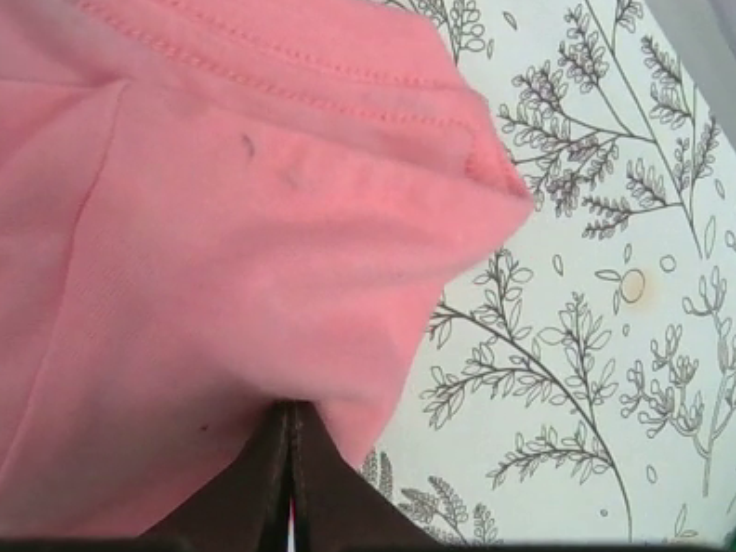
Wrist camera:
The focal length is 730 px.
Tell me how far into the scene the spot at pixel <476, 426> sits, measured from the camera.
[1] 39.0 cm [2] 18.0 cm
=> [2] 18.0 cm
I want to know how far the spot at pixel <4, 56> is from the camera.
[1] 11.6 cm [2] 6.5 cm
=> [1] 11.6 cm
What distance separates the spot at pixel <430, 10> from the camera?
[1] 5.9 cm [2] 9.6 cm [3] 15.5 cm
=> [3] 15.5 cm
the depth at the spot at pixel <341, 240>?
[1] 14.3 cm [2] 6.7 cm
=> [1] 14.3 cm
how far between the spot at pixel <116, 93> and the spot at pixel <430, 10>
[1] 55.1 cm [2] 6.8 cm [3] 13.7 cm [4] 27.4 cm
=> [2] 6.8 cm
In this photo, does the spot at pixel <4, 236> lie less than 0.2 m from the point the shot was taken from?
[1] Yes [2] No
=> [1] Yes
